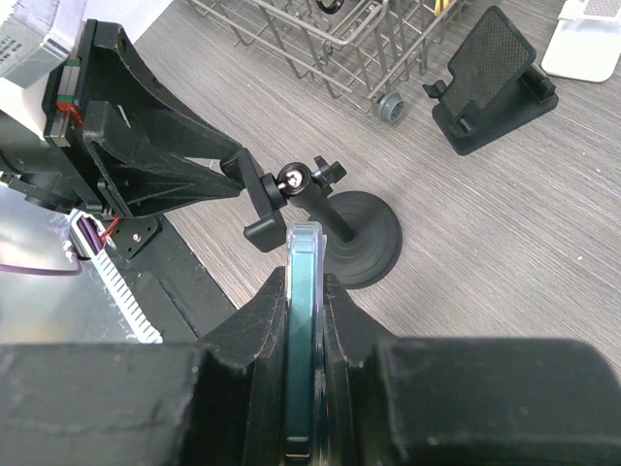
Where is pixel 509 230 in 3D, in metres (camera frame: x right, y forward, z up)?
(0.199, 0.380, 0.002)

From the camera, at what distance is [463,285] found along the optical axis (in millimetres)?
381

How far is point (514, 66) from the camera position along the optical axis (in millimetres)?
318

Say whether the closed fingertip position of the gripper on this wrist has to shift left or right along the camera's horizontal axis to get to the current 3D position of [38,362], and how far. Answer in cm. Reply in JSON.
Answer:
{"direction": "left", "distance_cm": 2.1}

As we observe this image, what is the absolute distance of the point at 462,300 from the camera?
0.38 meters

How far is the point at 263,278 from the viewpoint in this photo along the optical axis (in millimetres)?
456

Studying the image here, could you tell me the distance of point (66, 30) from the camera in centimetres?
15.4

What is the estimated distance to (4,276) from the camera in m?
0.61

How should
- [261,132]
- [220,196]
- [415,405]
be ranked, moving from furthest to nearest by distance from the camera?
1. [261,132]
2. [220,196]
3. [415,405]

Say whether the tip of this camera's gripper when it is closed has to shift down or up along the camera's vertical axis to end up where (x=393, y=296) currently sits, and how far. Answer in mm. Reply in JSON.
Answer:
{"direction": "down", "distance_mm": 49}

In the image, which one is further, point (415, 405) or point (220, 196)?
point (220, 196)

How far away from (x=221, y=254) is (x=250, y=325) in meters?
0.41

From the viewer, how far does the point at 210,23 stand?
23.93 inches

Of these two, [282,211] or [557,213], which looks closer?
[557,213]

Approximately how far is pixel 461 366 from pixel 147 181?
255mm

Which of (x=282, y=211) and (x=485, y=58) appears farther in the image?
(x=282, y=211)

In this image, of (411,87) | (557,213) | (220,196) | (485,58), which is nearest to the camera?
(220,196)

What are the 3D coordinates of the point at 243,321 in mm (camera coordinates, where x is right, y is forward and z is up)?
(-16, 90, -21)

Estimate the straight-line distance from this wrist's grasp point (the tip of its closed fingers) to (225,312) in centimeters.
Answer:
33.5

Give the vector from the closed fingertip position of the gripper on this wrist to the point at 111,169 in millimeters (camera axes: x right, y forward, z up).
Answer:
(-113, 68, 54)

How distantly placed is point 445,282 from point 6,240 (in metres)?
0.69

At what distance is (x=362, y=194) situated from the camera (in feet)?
1.41

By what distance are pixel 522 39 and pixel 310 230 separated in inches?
11.86

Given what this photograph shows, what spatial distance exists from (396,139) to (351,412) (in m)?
0.43

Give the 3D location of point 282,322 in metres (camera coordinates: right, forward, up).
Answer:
(-0.007, 0.094, -0.022)

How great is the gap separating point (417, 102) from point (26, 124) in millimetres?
391

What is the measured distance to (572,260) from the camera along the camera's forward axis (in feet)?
1.17
